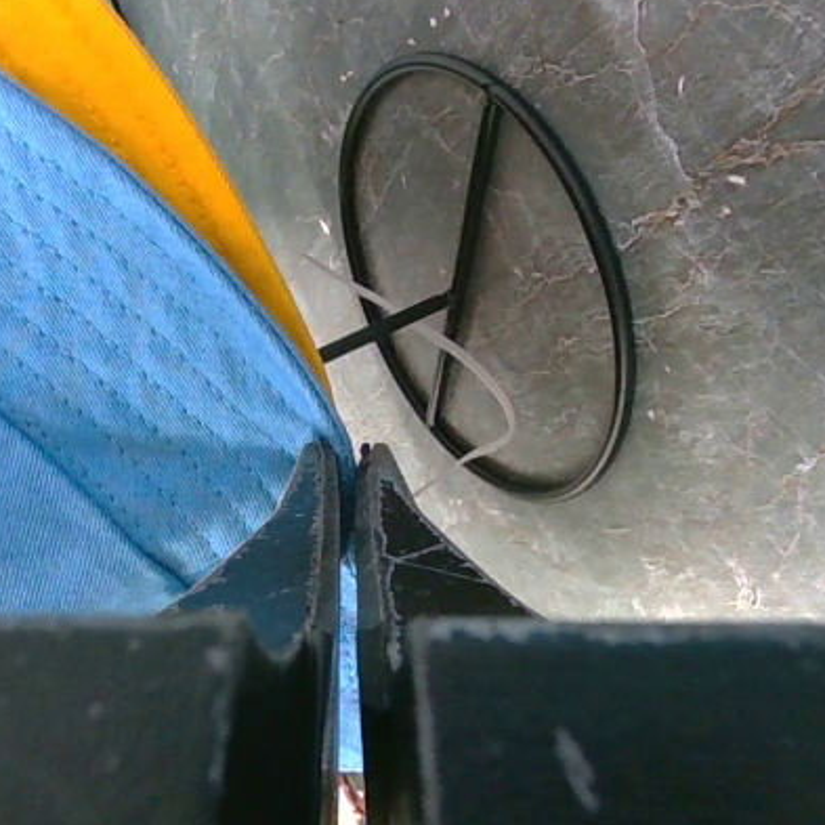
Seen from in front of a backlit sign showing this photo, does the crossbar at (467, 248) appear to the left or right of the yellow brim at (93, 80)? right
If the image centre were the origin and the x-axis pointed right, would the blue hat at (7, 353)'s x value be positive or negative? negative
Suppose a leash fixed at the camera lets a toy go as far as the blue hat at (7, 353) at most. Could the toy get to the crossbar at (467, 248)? no
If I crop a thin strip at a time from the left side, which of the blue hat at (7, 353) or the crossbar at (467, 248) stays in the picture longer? the crossbar
